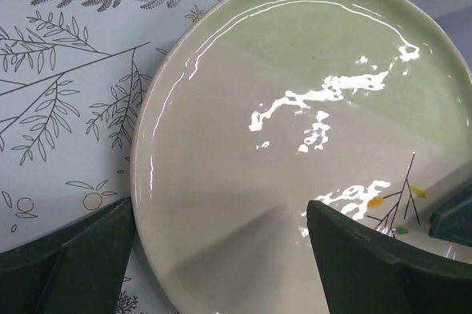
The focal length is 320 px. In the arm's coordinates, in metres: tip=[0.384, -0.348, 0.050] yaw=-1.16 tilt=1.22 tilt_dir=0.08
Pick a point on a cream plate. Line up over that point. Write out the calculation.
Cream plate: pixel (316, 88)
Where the gripper would land: (217, 207)
Error right in the picture ≈ 0.041 m
Error up in the picture ≈ 0.064 m
Picture right, in the arm's axes = (cos(yaw), sin(yaw)) = (cos(-1.16), sin(-1.16)) = (0.399, -0.917)
Picture up, in the arm's axes = (-sin(yaw), cos(yaw)) = (0.917, 0.399)
Move = error right × picture right + error up × picture up = 0.041 × (0.399, -0.917) + 0.064 × (0.917, 0.399) = (0.075, -0.012) m
Goal = tip + move = (0.384, -0.348) + (0.075, -0.012) = (0.459, -0.360) m
Distance to move = √(0.075² + (-0.012)²) = 0.076 m
Already lined up (within 0.02 m)? 0.076 ≥ 0.02, so no
